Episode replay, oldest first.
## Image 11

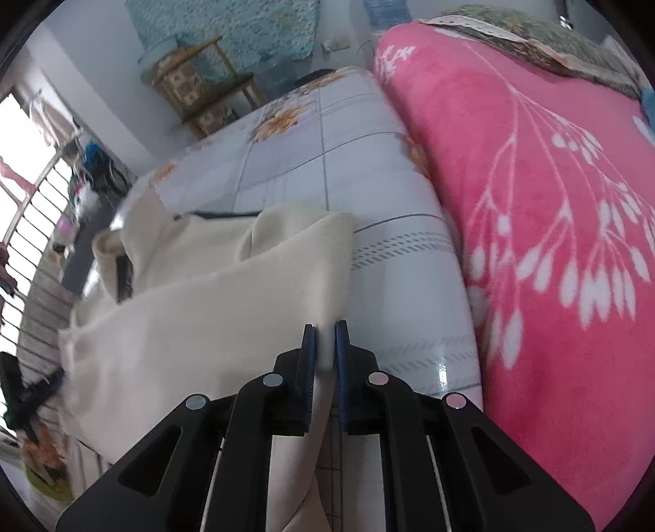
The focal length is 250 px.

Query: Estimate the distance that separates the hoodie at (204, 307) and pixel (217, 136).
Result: Measured point to point, the hoodie at (204, 307) and pixel (217, 136) are 35.7 cm apart.
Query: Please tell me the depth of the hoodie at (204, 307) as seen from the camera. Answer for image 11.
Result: The hoodie at (204, 307) has a depth from the camera of 15.0 cm.
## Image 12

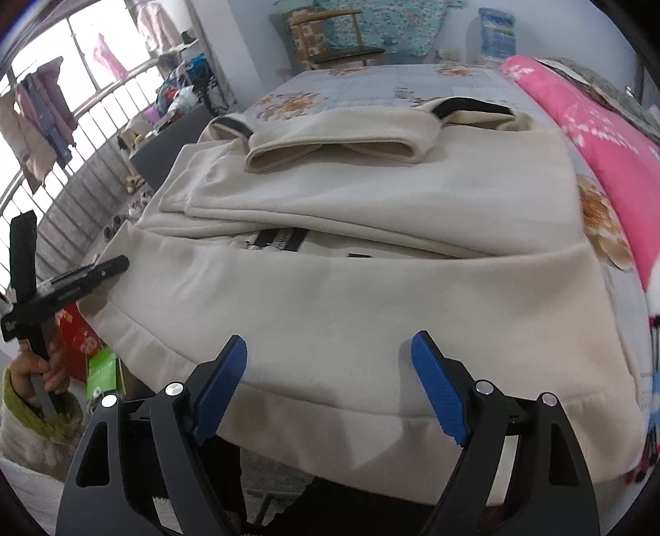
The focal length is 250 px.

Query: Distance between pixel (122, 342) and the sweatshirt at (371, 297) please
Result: The sweatshirt at (371, 297) lies at a distance from pixel (122, 342) of about 19.5 cm.
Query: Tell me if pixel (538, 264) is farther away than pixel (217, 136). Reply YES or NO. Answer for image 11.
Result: NO
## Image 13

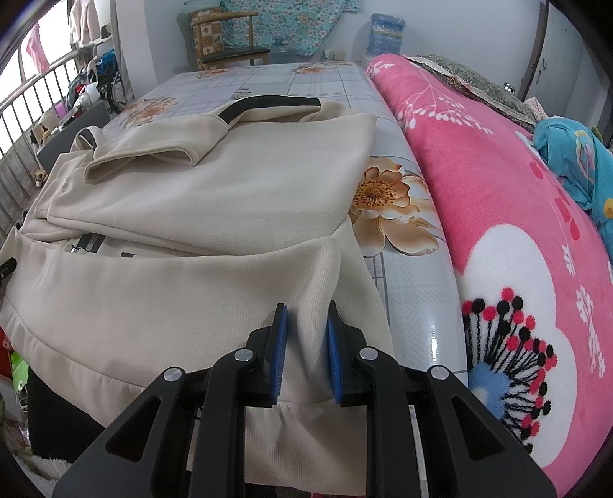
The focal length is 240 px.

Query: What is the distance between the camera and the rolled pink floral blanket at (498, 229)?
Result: The depth of the rolled pink floral blanket at (498, 229) is 14.4 cm.
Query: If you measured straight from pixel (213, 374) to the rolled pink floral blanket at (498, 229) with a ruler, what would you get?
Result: Measured in 3D, the distance from pixel (213, 374) to the rolled pink floral blanket at (498, 229) is 21.3 cm.
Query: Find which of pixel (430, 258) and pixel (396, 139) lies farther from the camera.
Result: Seen from the camera, of pixel (430, 258) and pixel (396, 139) the further one is pixel (396, 139).
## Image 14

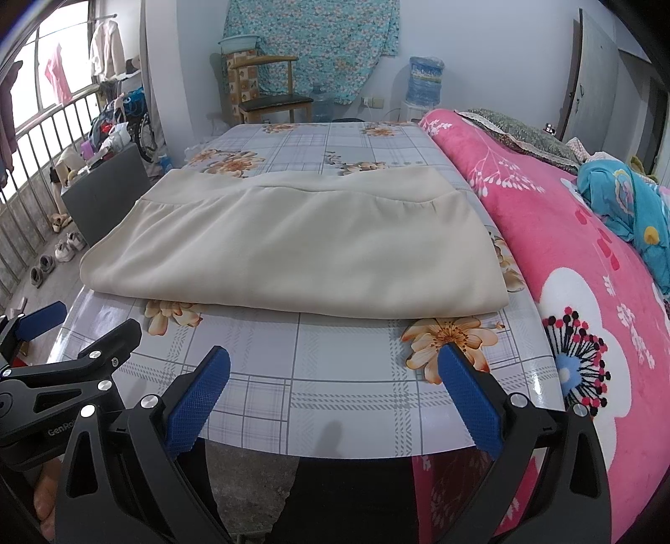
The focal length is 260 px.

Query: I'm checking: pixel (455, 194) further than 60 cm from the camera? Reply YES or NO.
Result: NO
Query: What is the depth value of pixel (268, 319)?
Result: Relative to the camera, pixel (268, 319) sits at a depth of 23.0 cm.
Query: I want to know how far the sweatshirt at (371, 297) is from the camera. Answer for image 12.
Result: The range from the camera to the sweatshirt at (371, 297) is 13.7 cm.
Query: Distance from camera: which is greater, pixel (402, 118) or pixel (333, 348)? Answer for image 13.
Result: Between pixel (402, 118) and pixel (333, 348), the more distant from the lens is pixel (402, 118).
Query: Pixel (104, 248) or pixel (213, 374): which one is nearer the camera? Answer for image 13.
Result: Of pixel (104, 248) and pixel (213, 374), the one in front from the camera's view is pixel (213, 374).
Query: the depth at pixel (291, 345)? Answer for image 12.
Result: Along the camera's viewing axis, pixel (291, 345) is 13.3 cm out.
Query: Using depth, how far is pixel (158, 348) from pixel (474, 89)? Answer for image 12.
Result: The distance of pixel (158, 348) from pixel (474, 89) is about 56.0 cm.
